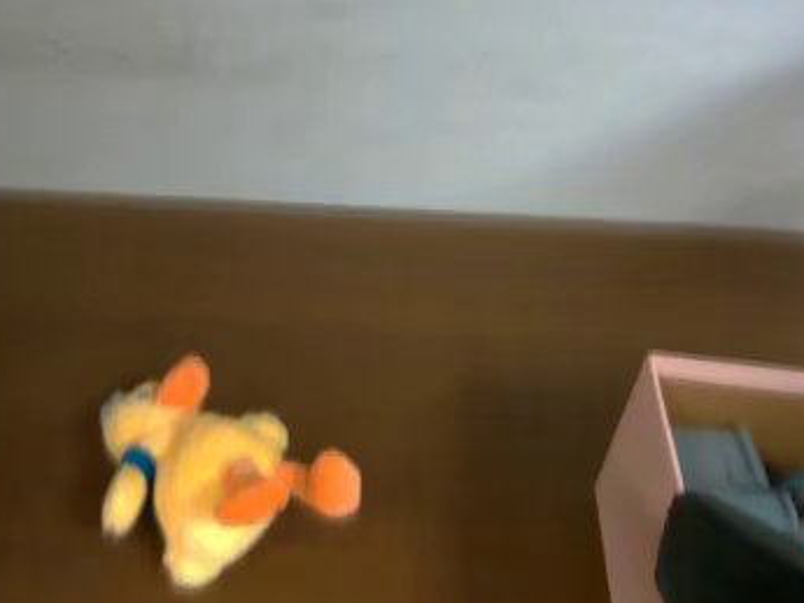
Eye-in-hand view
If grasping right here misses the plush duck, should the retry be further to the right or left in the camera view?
left
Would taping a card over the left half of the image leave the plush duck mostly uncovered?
no
